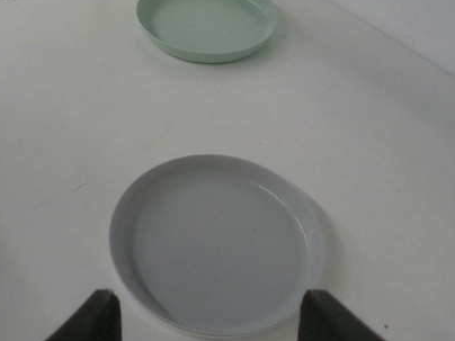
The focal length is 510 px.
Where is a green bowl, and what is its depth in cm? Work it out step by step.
Position in the image: (207, 20)
Edges: (140, 24), (278, 24)
Size in pixels = 278 − 140 = 138 px
True size ≈ 17.4 cm
Distance from the camera = focal length × true size ÷ size in pixels = 510 × 17.4 ÷ 138 = 64.3 cm
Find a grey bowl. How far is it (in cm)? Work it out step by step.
Position in the image: (219, 243)
Edges: (110, 247), (324, 247)
Size in pixels = 324 − 110 = 214 px
True size ≈ 18.7 cm
Distance from the camera = focal length × true size ÷ size in pixels = 510 × 18.7 ÷ 214 = 44.6 cm
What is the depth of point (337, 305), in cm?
10.5
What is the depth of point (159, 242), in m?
0.456
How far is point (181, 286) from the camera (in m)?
0.430
